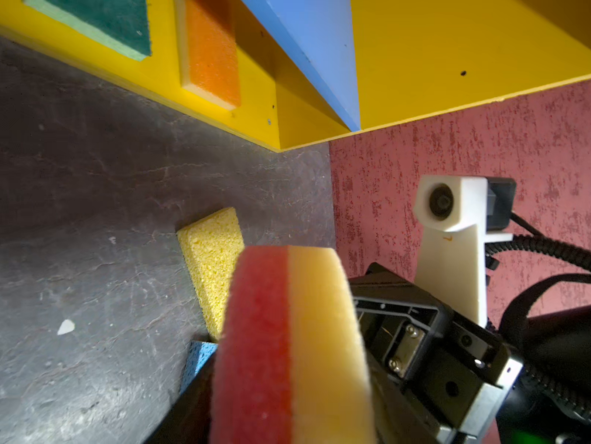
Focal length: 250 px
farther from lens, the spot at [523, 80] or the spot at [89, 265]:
spot at [523, 80]
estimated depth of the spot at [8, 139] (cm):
14
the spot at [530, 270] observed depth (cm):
57
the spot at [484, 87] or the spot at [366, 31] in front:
spot at [484, 87]
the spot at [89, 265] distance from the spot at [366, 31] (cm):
41
